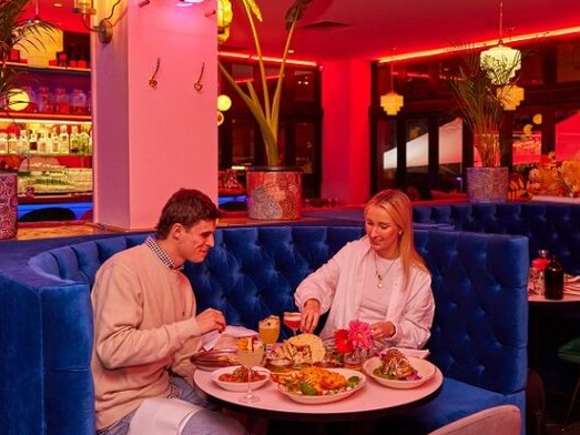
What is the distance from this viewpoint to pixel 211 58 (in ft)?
13.0

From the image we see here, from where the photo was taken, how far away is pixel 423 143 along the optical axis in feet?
42.1

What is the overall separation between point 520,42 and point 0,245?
971cm

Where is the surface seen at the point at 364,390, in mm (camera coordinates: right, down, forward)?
(261, 600, 2430)

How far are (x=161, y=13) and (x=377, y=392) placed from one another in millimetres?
2367

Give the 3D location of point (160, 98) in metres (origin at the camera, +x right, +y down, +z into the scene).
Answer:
(-0.69, -0.64, 3.76)

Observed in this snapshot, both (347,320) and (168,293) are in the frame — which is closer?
(168,293)

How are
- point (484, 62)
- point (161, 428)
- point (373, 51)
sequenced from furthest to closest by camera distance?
point (373, 51) → point (484, 62) → point (161, 428)

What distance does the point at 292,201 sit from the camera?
4.17 metres

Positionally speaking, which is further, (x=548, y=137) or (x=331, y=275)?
(x=548, y=137)

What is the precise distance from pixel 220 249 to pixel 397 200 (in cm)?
94

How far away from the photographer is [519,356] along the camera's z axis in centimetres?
322

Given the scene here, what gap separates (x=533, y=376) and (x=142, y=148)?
241cm

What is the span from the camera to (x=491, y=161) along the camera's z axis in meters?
5.75

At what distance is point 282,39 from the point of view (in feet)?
36.4

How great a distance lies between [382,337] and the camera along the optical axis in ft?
9.87

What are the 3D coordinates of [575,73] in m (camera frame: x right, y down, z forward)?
(4.28, -2.16, 10.00)

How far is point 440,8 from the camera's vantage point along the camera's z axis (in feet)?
28.6

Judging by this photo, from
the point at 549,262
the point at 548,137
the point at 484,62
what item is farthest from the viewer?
the point at 548,137

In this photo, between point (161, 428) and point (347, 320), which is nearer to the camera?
point (161, 428)

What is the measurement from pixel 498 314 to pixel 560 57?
8.18 m

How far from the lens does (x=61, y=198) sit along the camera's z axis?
8.10 meters

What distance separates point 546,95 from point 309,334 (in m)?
8.82
